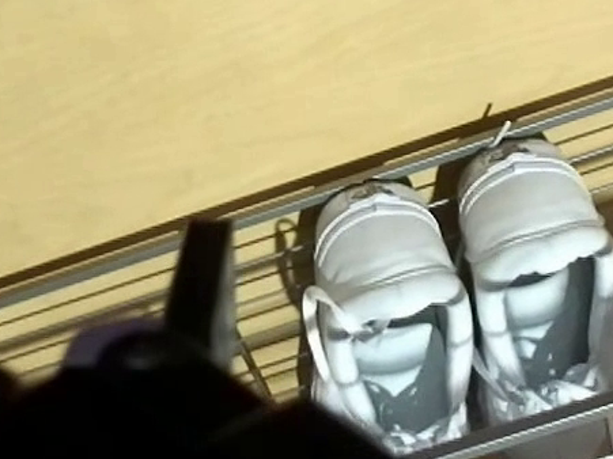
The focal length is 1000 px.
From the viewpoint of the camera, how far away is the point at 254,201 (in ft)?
2.085

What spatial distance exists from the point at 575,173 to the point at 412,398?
6.50 inches

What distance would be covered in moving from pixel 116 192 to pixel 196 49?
0.112 meters

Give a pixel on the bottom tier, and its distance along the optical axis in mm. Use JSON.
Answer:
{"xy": [114, 254], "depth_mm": 648}

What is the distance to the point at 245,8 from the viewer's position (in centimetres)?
54.8

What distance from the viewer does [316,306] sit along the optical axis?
1.898ft

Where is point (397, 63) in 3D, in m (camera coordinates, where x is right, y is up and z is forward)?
(0.054, 0.098, 0.581)

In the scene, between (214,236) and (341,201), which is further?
(341,201)

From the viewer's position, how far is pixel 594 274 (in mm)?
571

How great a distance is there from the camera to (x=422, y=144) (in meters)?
0.623

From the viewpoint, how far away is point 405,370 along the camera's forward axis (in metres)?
0.579

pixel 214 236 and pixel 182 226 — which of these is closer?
pixel 214 236

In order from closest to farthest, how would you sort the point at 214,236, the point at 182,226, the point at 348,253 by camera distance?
the point at 214,236
the point at 348,253
the point at 182,226

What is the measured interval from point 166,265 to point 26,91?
0.503ft

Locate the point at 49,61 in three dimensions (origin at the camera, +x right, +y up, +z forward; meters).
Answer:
(-0.145, 0.095, 0.557)

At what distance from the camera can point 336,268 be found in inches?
22.79

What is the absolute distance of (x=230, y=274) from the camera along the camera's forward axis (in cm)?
15.0

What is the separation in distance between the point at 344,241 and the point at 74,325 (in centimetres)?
21.2
